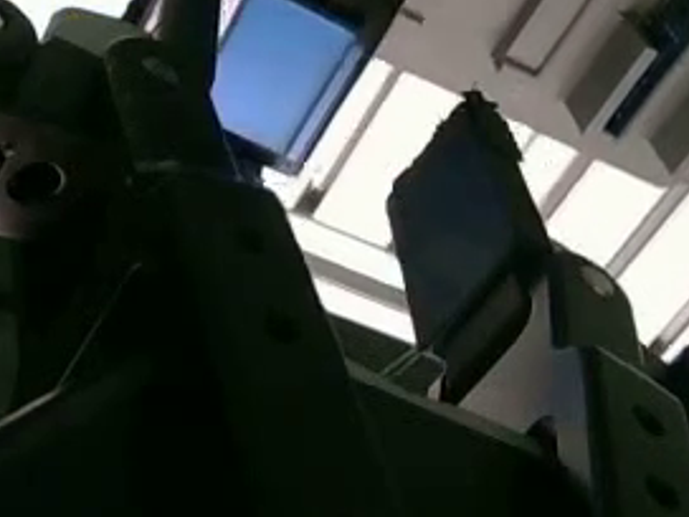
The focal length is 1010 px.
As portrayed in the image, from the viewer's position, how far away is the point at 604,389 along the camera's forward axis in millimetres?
98

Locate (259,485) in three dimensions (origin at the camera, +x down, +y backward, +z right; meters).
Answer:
(0.014, -0.067, -0.006)

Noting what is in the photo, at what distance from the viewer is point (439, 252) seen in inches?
5.51

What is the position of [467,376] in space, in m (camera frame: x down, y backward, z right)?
(0.014, -0.127, 0.015)

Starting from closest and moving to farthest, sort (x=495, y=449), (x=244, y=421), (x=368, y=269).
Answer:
(x=244, y=421)
(x=495, y=449)
(x=368, y=269)

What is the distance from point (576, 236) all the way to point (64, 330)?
1.022ft

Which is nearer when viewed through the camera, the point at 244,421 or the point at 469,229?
the point at 244,421

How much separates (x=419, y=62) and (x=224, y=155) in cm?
23.9

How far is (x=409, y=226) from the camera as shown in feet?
0.493

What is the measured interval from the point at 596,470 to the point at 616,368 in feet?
0.054

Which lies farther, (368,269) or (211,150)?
(368,269)

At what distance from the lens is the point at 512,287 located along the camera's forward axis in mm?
124

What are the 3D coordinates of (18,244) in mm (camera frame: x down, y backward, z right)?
(-1, -104, -34)

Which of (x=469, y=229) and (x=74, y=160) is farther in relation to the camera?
(x=469, y=229)

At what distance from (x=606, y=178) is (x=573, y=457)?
295 mm

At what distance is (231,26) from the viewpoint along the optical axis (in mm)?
161

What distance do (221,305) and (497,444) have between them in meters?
0.031

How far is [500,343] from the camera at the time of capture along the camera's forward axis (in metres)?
0.124

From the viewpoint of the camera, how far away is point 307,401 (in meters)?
0.076

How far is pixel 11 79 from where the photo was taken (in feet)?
0.321

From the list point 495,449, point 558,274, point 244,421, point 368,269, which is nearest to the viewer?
point 244,421

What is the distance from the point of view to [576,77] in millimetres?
336

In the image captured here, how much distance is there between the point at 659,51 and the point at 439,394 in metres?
0.223
